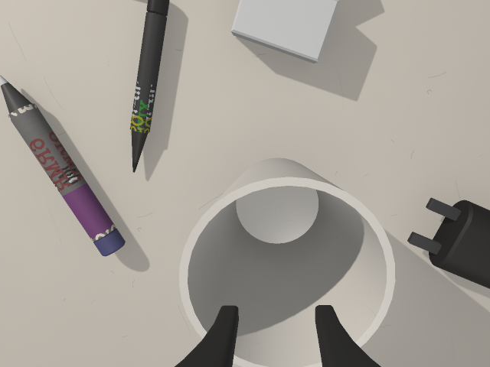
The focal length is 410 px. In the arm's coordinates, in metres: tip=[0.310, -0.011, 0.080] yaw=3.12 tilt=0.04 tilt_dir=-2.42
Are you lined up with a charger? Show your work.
Charger: at (479, 245)
Going straight down, the gripper lands at: (268, 195)
Error right in the picture ≈ 0.114 m
Error up in the picture ≈ -0.024 m
Picture right, in the arm's axes = (cos(yaw), sin(yaw)) = (cos(3.12), sin(3.12)) = (-1.000, 0.022)
Picture up, in the arm's axes = (-sin(yaw), cos(yaw)) = (-0.022, -1.000)
Move = error right · picture right + error up · picture up = 0.114 · (-1.000, 0.022) + (-0.024) · (-0.022, -1.000) = (-0.113, 0.027) m
Goal = tip + move = (0.310, -0.011) + (-0.113, 0.027) = (0.197, 0.016) m
Length of the move = √((-0.113)² + 0.027²) = 0.116 m
Lined up (within 0.02 m)? 0.116 ≥ 0.02, so no
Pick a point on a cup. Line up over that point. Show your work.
Cup: at (286, 264)
Going straight down, the gripper lands at: (268, 195)
Error right in the picture ≈ 0.009 m
Error up in the picture ≈ -0.032 m
Picture right, in the arm's axes = (cos(yaw), sin(yaw)) = (cos(3.12), sin(3.12)) = (-1.000, 0.022)
Picture up, in the arm's axes = (-sin(yaw), cos(yaw)) = (-0.022, -1.000)
Move = error right · picture right + error up · picture up = 0.009 · (-1.000, 0.022) + (-0.032) · (-0.022, -1.000) = (-0.008, 0.032) m
Goal = tip + move = (0.310, -0.011) + (-0.008, 0.032) = (0.302, 0.021) m
Length of the move = √((-0.008)² + 0.032²) = 0.033 m
Lined up already (within 0.02 m)? 0.033 ≥ 0.02, so no
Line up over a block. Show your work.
Block: at (286, 25)
Going straight down, the gripper lands at: (268, 195)
Error right in the picture ≈ 0.009 m
Error up in the picture ≈ 0.089 m
Picture right, in the arm's axes = (cos(yaw), sin(yaw)) = (cos(3.12), sin(3.12)) = (-1.000, 0.022)
Picture up, in the arm's axes = (-sin(yaw), cos(yaw)) = (-0.022, -1.000)
Move = error right · picture right + error up · picture up = 0.009 · (-1.000, 0.022) + 0.089 · (-0.022, -1.000) = (-0.011, -0.089) m
Goal = tip + move = (0.310, -0.011) + (-0.011, -0.089) = (0.299, -0.100) m
Length of the move = √((-0.011)² + (-0.089)²) = 0.090 m
Lined up already (within 0.02 m)? 0.090 ≥ 0.02, so no
